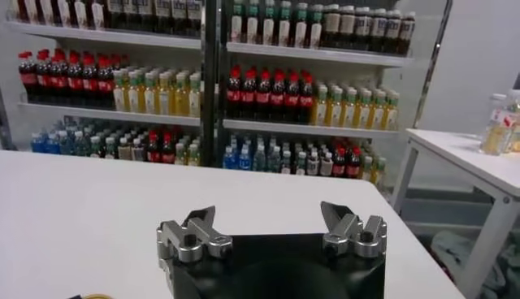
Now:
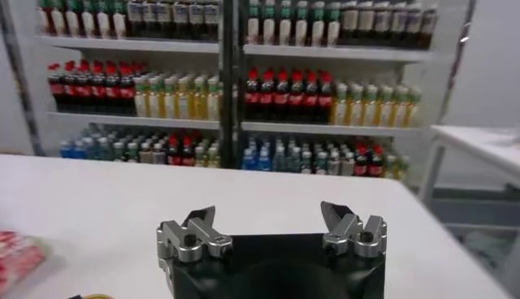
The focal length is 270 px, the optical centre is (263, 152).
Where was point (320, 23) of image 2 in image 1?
[303, 24]
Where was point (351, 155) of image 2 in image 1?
[330, 155]
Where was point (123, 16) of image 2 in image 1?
[101, 6]
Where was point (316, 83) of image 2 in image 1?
[298, 83]
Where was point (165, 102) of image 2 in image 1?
[145, 97]
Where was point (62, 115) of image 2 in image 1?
[34, 107]
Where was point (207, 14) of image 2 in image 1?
[190, 9]
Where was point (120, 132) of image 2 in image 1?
[97, 126]
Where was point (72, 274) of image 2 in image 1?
[38, 273]
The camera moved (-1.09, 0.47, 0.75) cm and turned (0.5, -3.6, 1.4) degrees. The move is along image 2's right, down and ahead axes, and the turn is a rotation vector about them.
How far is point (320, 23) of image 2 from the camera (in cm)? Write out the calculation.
Match in image 1: (303, 24)
Lens distortion: small
With the camera's turn undone = (303, 24) rotated by (-0.5, 3.6, -1.4) degrees = (317, 24)
Shift in x = 317 - 320 = -3 px, too small to triangulate
Depth ≈ 120.7 cm
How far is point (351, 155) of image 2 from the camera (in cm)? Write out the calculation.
Match in image 1: (330, 155)
Lens distortion: small
With the camera's turn undone = (330, 155) rotated by (-0.5, 3.6, -1.4) degrees = (348, 156)
Shift in x = 348 - 351 = -3 px, too small to triangulate
Depth ≈ 135.4 cm
